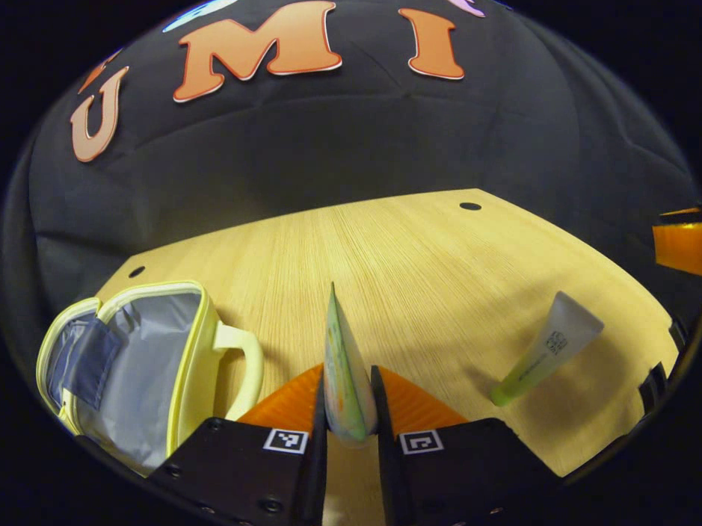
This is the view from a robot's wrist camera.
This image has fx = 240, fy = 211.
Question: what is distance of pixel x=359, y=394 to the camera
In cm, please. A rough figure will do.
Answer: 9

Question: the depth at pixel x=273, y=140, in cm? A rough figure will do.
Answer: 45

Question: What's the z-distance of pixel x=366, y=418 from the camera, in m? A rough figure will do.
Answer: 0.08

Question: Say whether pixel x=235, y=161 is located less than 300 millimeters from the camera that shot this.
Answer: No

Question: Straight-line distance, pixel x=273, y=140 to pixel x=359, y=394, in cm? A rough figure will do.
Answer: 55

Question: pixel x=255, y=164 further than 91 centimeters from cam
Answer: No

